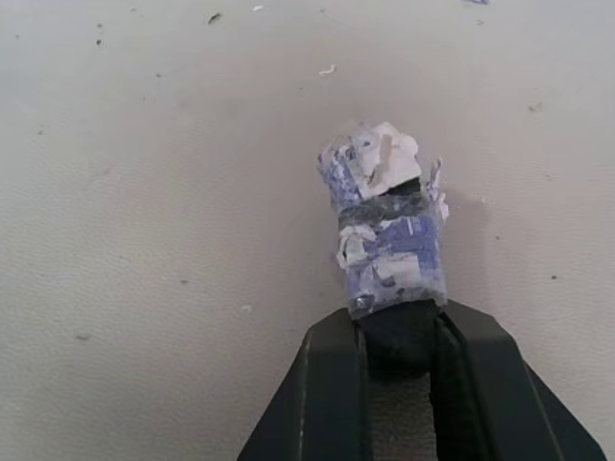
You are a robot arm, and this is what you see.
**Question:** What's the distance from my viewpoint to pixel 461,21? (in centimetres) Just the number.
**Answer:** 15.4

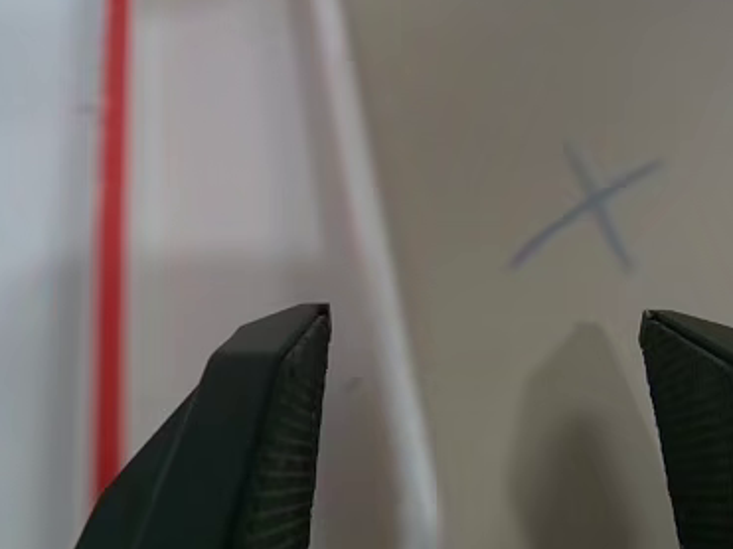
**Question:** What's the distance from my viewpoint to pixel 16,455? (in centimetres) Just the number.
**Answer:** 11.4

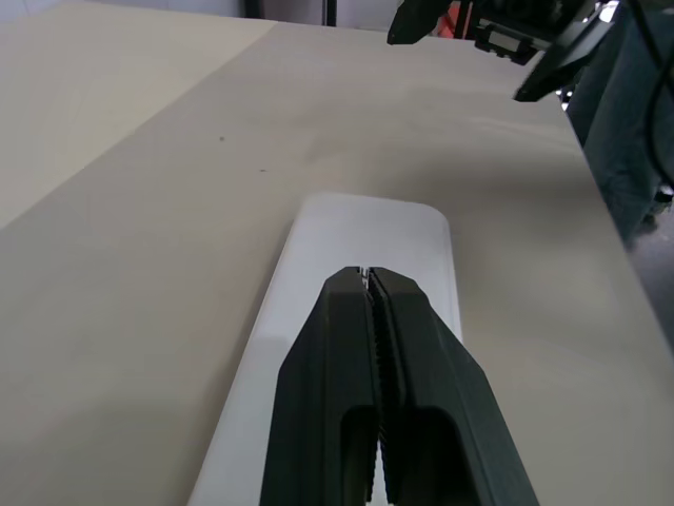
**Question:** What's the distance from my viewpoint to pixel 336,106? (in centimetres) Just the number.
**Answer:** 39.1

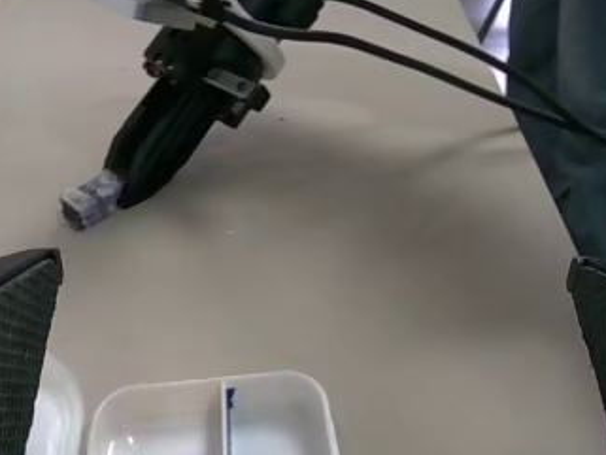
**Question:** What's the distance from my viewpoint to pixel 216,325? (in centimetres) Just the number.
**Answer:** 31.8

